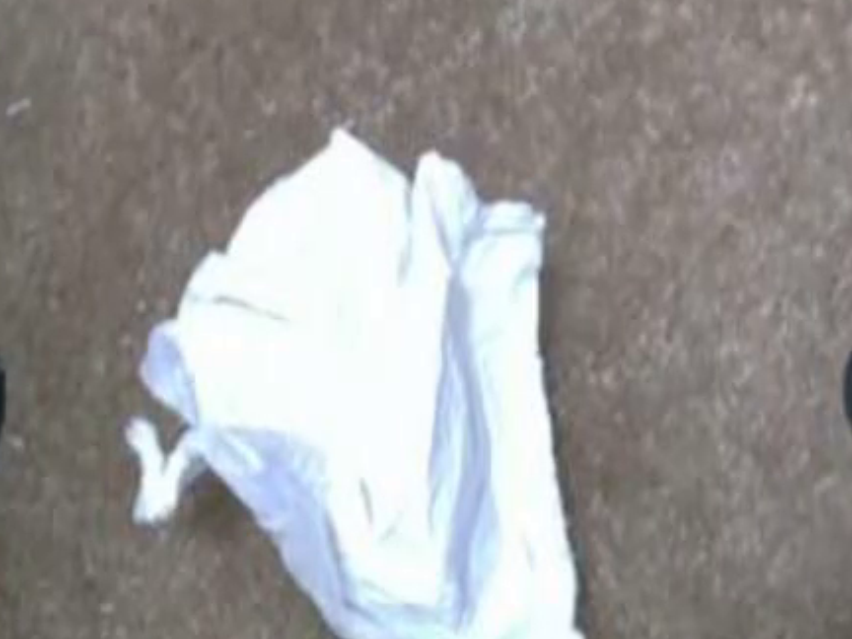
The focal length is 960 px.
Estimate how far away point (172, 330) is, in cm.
20.6
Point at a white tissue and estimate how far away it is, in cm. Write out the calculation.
Location: (348, 359)
Edge pixels: (191, 278), (559, 497)
Span in pixels = √((559 - 191)² + (497 - 278)²) = 428 px
Actual span ≈ 8.6 cm
Depth = focal length × actual span / span in pixels = 960 × 8.6 / 428 = 19.3 cm
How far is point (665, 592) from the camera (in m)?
0.205
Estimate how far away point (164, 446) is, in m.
0.216
